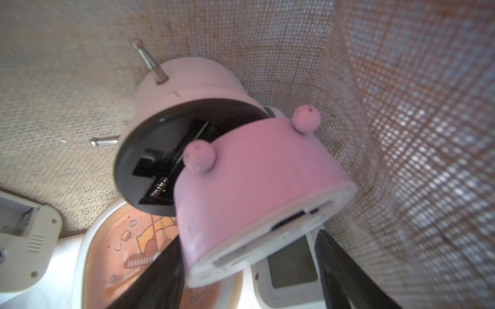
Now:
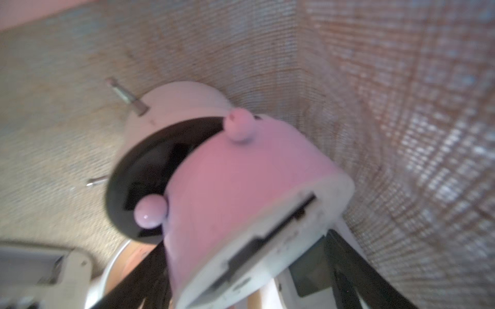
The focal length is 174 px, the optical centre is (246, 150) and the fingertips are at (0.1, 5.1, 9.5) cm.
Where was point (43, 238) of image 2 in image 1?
[16, 185]
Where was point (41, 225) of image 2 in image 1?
[18, 172]
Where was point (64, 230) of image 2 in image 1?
[41, 182]
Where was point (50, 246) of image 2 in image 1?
[21, 195]
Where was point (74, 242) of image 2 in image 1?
[47, 196]
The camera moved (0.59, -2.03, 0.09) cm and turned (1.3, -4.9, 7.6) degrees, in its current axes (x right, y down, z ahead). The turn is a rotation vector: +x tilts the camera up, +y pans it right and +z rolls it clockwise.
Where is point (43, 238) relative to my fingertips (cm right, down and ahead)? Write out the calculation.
In image 1: (16, 185)
Lens distortion: small, but non-square pixels can throw off triangulation
Estimated depth ~ 15.3 cm
Right of the camera ~ -17.9 cm
Down from the camera ~ 7.2 cm
Offset = (right, down, depth) - fingertips = (-17.9, 7.2, 15.3) - (0.1, 5.1, 9.5) = (-18.0, 2.1, 5.8) cm
Between the fingers? no
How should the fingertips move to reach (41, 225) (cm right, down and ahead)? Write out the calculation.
In image 1: (18, 172)
Lens distortion: small, but non-square pixels can throw off triangulation
Estimated depth ~ 14.8 cm
Right of the camera ~ -17.5 cm
Down from the camera ~ 6.0 cm
Offset = (right, down, depth) - fingertips = (-17.5, 6.0, 14.8) - (0.1, 5.1, 9.5) = (-17.6, 0.9, 5.3) cm
Between the fingers? no
